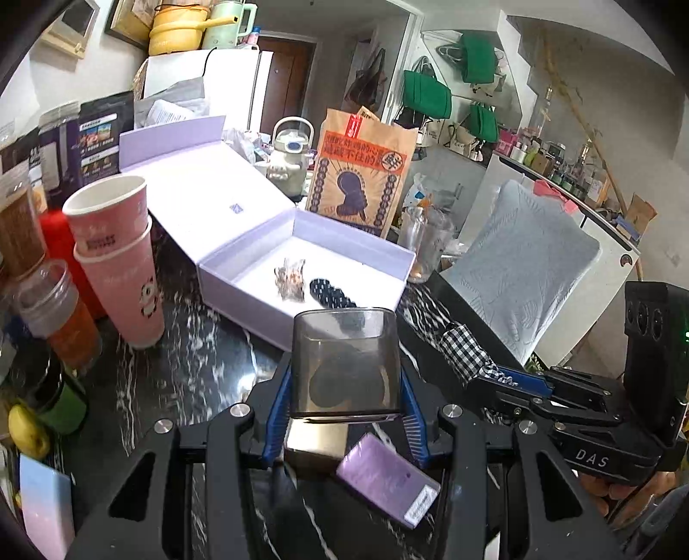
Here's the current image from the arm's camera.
Measured from the camera, pixel 498,456 is 6.1 cm away.
Pixel 184,240 lies at a distance from pixel 535,331 of about 94.3 cm.
Ranking pixel 184,240 and pixel 494,441 by depth, the farther comes out as pixel 184,240.
Depth comparison of pixel 470,325 and pixel 390,347: the farther is pixel 470,325.
Of pixel 535,331 and pixel 481,151, nearest the camera position is pixel 535,331.
Pixel 494,441 and pixel 390,347 are 5.3 cm apart.
The real-world distance between pixel 498,456 and pixel 470,325 is approximately 36.1 cm.
